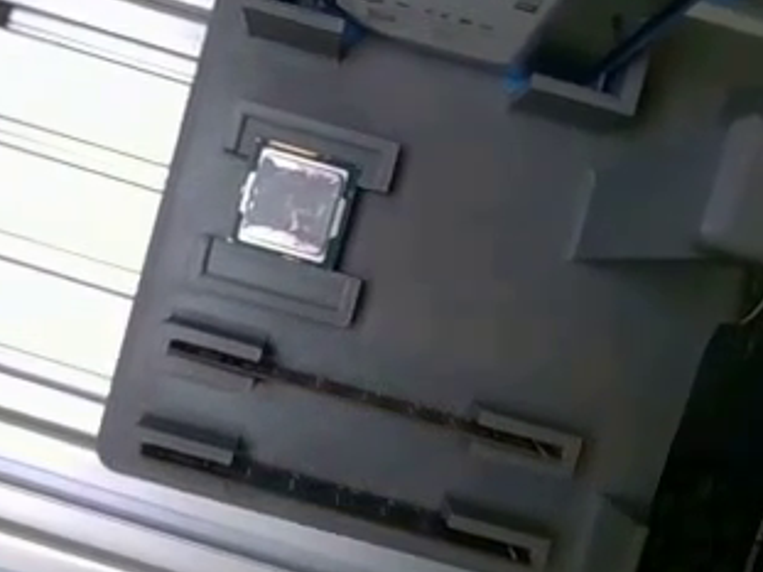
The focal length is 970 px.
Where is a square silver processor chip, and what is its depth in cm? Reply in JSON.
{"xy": [293, 195], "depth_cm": 32.3}
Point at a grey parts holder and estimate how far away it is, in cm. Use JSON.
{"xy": [462, 394], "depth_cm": 33.7}
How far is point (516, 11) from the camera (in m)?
0.264
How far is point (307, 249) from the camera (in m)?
0.324
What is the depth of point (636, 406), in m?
0.337
